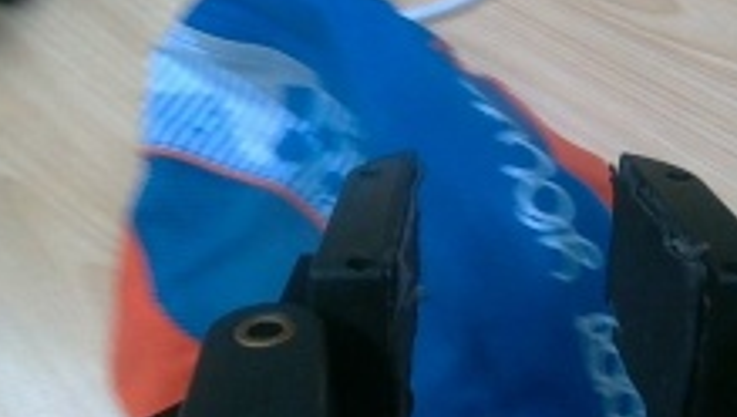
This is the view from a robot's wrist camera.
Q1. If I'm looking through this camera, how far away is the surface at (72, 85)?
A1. I'd estimate 31.5 cm.

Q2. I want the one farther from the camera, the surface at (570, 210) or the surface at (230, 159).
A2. The surface at (230, 159) is further.

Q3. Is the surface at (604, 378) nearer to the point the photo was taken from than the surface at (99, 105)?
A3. yes

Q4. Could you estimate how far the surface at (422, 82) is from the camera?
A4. Around 15.6 cm.

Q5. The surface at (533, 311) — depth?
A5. I'd say 14.3 cm.

